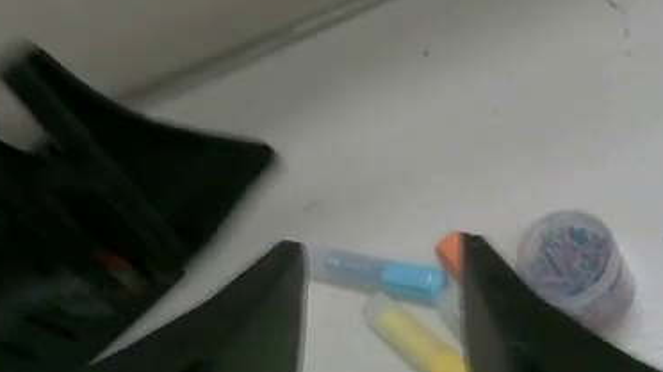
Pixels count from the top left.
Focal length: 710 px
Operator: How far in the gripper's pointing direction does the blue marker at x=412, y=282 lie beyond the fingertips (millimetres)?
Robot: Roughly 168 mm.
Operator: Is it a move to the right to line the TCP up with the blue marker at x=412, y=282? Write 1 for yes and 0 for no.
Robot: 1
